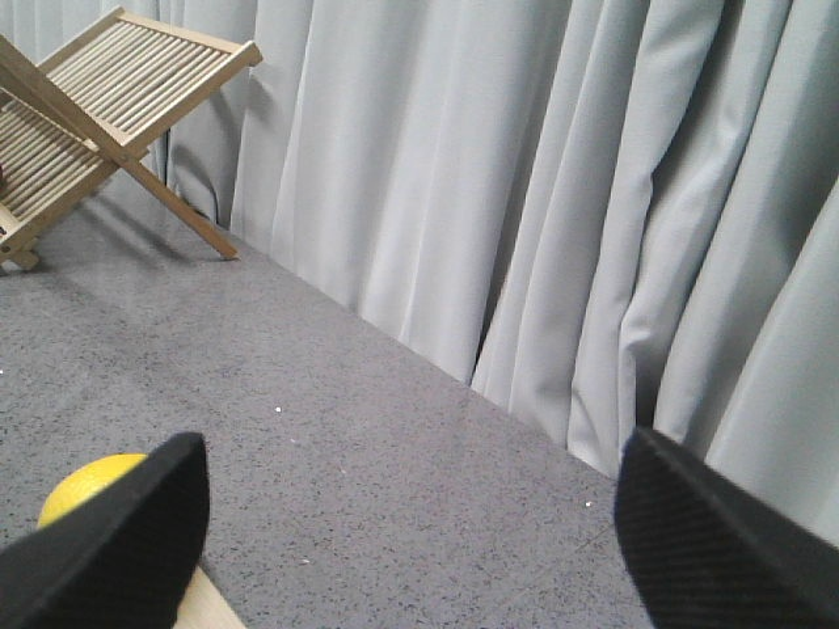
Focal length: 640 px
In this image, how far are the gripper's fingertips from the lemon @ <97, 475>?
I'd put it at 26.5 cm.

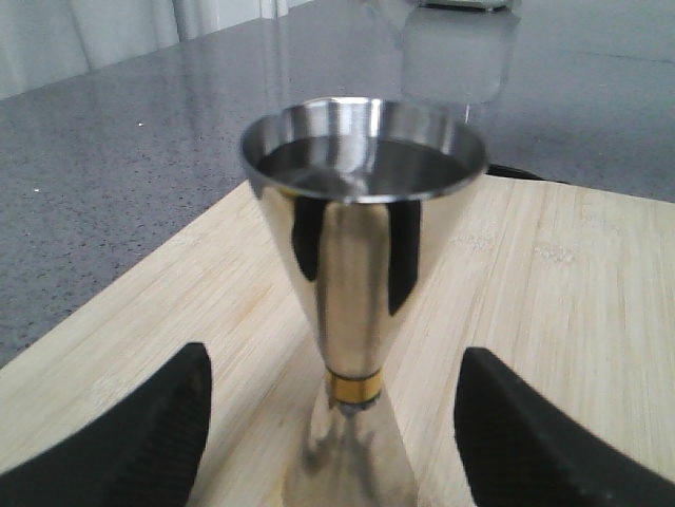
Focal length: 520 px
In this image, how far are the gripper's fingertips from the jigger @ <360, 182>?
I'd put it at 4.5 cm.

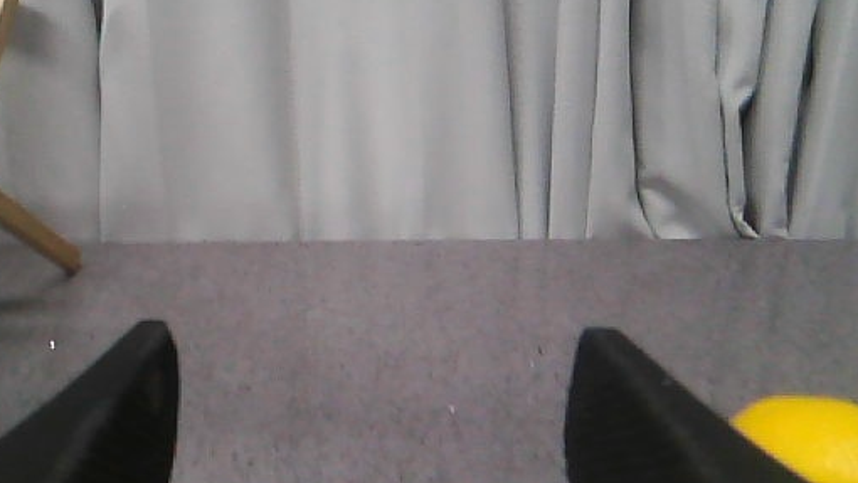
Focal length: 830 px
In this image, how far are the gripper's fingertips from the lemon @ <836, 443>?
I'd put it at 31.5 cm.

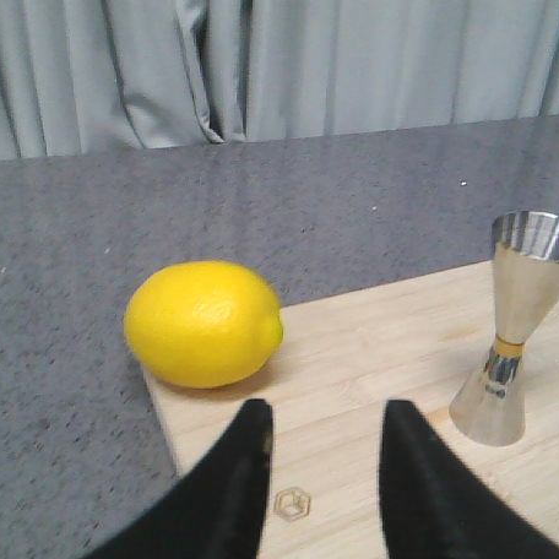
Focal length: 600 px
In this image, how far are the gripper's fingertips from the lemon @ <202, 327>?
I'd put it at 19.3 cm.

